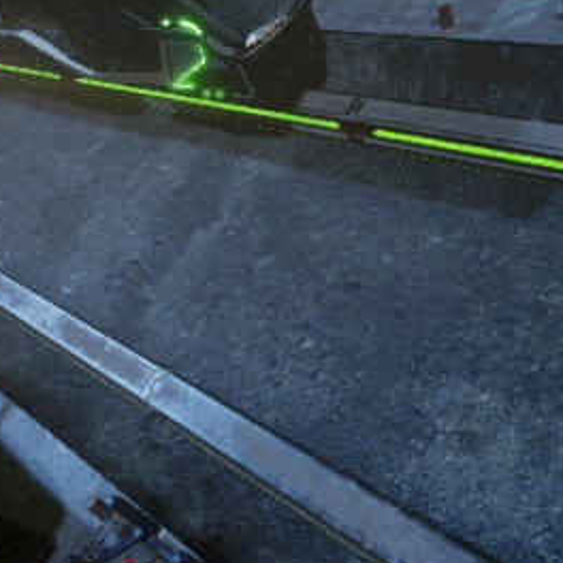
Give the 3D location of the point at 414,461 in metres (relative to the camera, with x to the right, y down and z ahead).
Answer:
(1.74, 2.44, 10.24)

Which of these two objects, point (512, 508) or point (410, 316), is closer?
point (512, 508)

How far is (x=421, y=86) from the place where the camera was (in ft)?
45.8

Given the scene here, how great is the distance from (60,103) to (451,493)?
591 inches

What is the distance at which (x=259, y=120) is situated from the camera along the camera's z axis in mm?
15246

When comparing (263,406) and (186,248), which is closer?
(263,406)

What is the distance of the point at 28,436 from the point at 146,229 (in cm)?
534

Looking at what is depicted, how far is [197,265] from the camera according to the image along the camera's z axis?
537 inches

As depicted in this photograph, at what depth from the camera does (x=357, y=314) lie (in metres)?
11.9

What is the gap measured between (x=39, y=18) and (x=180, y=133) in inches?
172

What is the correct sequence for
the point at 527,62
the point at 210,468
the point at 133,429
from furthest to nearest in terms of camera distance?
the point at 527,62 > the point at 133,429 > the point at 210,468

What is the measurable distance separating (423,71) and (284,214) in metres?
3.94

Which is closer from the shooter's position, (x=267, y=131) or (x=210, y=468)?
(x=210, y=468)

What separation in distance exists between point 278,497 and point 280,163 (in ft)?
23.0

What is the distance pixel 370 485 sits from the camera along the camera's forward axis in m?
10.2

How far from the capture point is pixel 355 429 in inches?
423

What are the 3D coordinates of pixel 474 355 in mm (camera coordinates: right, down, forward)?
(2712, 1015, 10858)

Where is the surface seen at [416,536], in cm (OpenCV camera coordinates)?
(152, 301, 898)

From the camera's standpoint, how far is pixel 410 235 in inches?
489

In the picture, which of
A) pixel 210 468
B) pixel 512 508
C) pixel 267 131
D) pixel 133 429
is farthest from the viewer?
pixel 267 131

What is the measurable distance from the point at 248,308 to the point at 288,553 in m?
4.32

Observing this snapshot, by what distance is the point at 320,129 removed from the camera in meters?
14.4

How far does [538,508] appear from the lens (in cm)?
949
